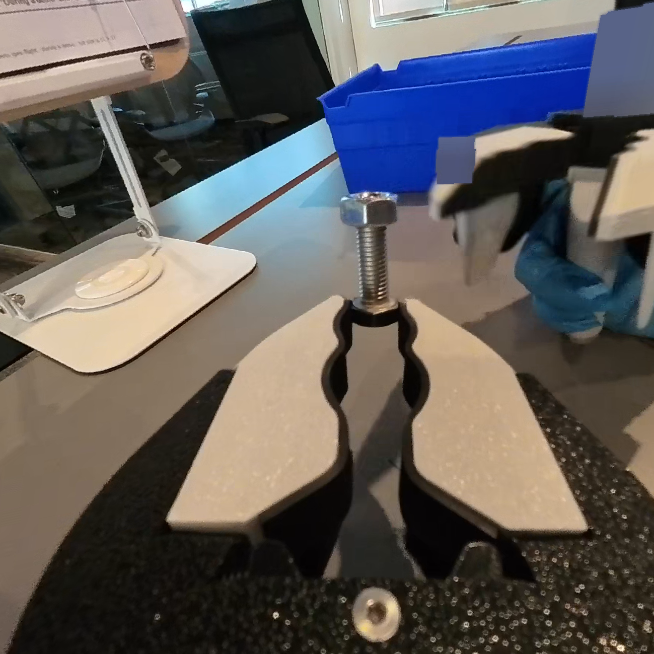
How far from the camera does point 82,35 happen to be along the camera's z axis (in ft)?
1.057

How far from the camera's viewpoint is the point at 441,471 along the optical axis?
7.0 centimetres

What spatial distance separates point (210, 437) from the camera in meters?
0.080

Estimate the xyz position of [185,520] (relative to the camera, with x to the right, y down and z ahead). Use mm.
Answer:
(-21, 31, 66)

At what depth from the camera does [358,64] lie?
407.0 centimetres

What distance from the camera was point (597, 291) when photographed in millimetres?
176

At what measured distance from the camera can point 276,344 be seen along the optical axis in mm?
105

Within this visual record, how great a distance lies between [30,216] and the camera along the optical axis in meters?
3.261

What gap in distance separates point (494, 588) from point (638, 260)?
17.1 centimetres

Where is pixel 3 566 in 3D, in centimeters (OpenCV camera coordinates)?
(-14.0, 10.6, 19.5)

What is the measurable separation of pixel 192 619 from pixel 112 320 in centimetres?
33.0

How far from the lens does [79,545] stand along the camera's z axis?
64mm

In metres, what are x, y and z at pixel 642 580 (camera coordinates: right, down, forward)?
(0.044, 0.036, 0.052)

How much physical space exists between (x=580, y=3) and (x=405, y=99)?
12.678 ft

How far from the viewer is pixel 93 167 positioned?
244.1 centimetres
